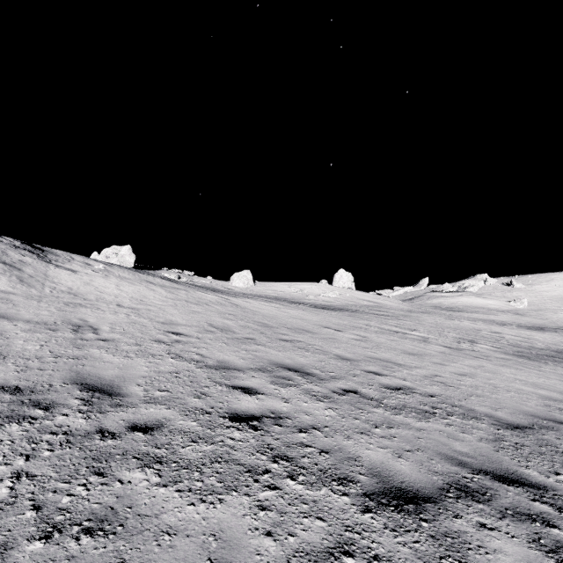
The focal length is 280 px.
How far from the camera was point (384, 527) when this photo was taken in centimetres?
254

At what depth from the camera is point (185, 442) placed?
338cm

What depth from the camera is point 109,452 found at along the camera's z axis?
3008 mm

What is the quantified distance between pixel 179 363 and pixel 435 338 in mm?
15472

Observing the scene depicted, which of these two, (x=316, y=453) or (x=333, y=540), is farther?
(x=316, y=453)

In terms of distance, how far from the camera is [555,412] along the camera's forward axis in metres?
6.86

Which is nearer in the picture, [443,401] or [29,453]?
[29,453]

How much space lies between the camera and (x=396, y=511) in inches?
109

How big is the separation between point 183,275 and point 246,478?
35.0m

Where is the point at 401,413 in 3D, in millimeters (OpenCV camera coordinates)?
(2254, 2486, 5285)

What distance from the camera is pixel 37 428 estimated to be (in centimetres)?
320

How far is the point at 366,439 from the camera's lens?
412 cm

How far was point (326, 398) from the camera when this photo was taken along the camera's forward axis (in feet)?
18.0

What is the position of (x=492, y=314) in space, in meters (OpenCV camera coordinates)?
(41.73, 6.53, 55.75)

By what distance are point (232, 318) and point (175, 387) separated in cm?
764

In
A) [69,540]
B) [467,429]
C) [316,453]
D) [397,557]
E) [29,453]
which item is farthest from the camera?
[467,429]

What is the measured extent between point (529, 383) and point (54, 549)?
12702 millimetres

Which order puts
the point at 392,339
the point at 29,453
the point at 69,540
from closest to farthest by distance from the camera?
the point at 69,540
the point at 29,453
the point at 392,339

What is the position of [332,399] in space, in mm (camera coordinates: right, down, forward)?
(997, 2292, 5453)

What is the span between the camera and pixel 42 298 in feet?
31.6

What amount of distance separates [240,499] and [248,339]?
6685 millimetres

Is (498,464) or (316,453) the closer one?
(316,453)

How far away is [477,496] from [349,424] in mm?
1757
